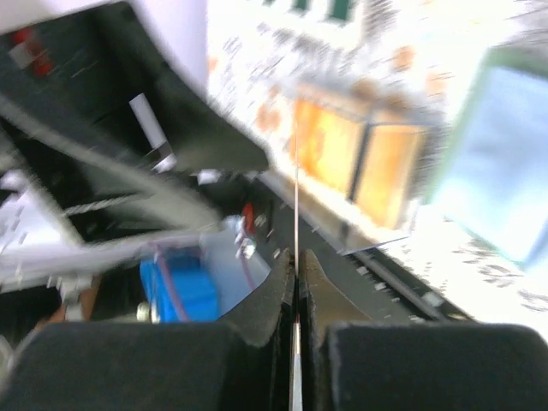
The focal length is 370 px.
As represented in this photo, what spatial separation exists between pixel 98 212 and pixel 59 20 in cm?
9.6

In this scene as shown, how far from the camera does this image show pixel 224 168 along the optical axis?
0.732 ft

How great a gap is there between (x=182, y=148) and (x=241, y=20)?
383 mm

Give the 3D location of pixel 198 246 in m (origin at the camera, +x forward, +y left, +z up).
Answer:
(0.972, 0.193, -0.105)

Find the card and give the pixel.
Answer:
(296, 205)

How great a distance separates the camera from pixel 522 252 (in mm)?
194

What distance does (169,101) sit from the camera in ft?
0.688

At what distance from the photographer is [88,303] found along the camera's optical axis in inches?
34.76

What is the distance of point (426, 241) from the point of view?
27.1 centimetres

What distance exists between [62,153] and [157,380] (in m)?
0.183

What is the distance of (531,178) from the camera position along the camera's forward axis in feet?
0.603

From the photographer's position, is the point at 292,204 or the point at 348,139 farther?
the point at 292,204

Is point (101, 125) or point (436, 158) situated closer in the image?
point (101, 125)

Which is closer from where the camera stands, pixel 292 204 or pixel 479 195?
pixel 479 195

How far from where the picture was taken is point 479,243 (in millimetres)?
229

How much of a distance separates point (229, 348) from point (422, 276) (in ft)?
0.906

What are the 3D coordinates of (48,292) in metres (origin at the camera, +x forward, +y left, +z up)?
(0.879, 0.515, -0.200)

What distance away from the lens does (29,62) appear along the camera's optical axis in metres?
0.173
